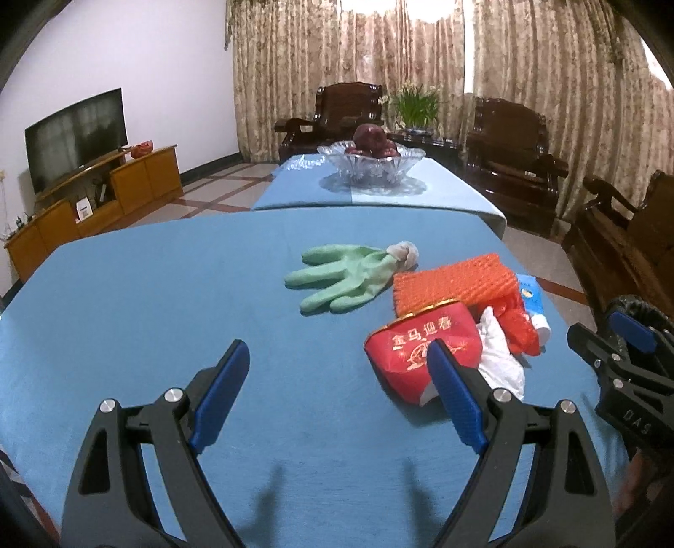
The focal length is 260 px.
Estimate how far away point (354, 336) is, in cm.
24.3
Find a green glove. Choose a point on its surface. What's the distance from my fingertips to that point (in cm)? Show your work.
Where the fingertips would meet: at (337, 344), depth ≈ 13.1 cm
Green glove: at (361, 271), depth ≈ 29.0 cm
Ahead = object depth − fingertip depth = 29.0 − 13.1 = 15.9 cm
Right of the fingertips ≈ 2.7 cm
Down from the fingertips ≈ -4.1 cm
Distance = √(ahead² + right² + down²) = √(15.9² + 2.7² + (-4.1)²) = 16.6 cm
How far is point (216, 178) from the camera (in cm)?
278.0
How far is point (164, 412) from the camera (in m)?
0.057
